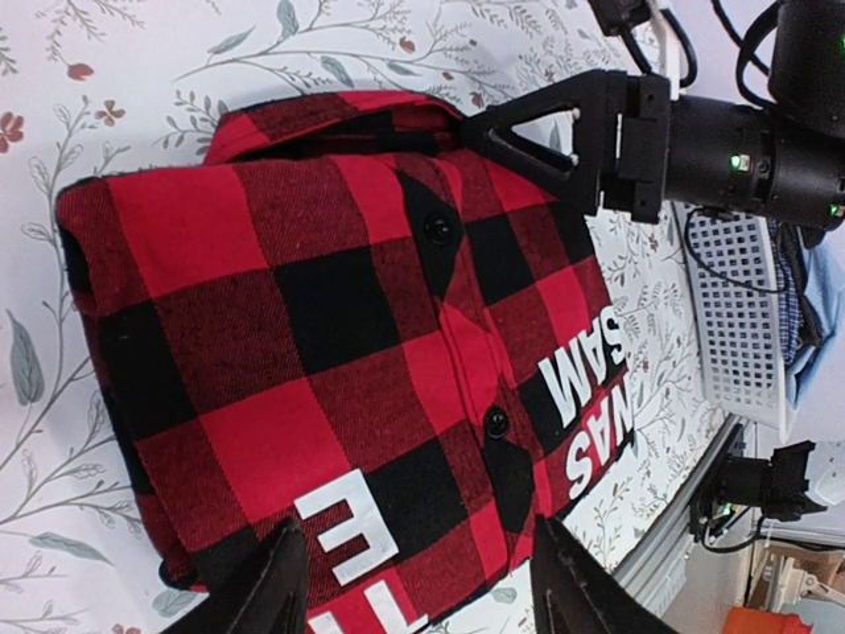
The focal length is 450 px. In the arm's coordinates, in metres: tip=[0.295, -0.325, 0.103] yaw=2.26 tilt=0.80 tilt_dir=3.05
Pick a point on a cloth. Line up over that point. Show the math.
Cloth: pixel (359, 344)
Spot straight below the gripper: (323, 483)
Error right in the image ≈ 0.017 m
Error up in the image ≈ 0.046 m
Image right, in the arm's axes = (cos(yaw), sin(yaw)) = (cos(2.26), sin(2.26)) = (-0.636, 0.772)
Image up, in the arm's axes = (-sin(yaw), cos(yaw)) = (-0.772, -0.636)
Move = error right · image right + error up · image up = 0.017 · (-0.636, 0.772) + 0.046 · (-0.772, -0.636) = (-0.046, -0.016) m
Goal = tip + move = (0.295, -0.325) + (-0.046, -0.016) = (0.249, -0.341) m
Length of the move = √((-0.046)² + (-0.016)²) = 0.049 m
Lined up already (within 0.02 m)? 0.049 ≥ 0.02, so no
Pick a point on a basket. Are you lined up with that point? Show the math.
Basket: pixel (737, 320)
Spot straight below the gripper: (323, 483)
Error right in the image ≈ 0.412 m
Error up in the image ≈ 0.066 m
Image right, in the arm's axes = (cos(yaw), sin(yaw)) = (cos(2.26), sin(2.26)) = (-0.636, 0.772)
Image up, in the arm's axes = (-sin(yaw), cos(yaw)) = (-0.772, -0.636)
Move = error right · image right + error up · image up = 0.412 · (-0.636, 0.772) + 0.066 · (-0.772, -0.636) = (-0.313, 0.276) m
Goal = tip + move = (0.295, -0.325) + (-0.313, 0.276) = (-0.018, -0.049) m
Length of the move = √((-0.313)² + 0.276²) = 0.417 m
Lined up (within 0.02 m)? 0.417 ≥ 0.02, so no
